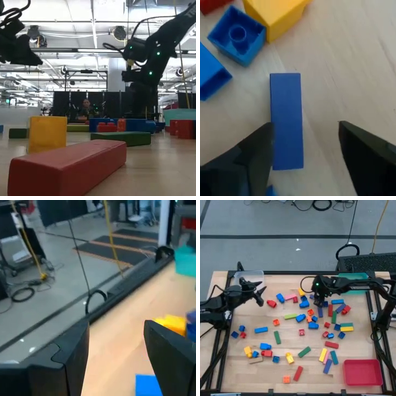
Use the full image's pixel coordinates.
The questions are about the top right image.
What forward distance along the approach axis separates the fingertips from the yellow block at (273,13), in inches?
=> 1.7 in
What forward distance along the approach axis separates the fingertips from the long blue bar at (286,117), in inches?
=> 1.0 in
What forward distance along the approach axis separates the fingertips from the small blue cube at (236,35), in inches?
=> 1.9 in
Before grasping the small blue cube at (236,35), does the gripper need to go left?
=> Yes
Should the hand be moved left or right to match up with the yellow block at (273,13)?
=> Left
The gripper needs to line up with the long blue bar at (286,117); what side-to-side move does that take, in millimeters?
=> Left by 12 mm
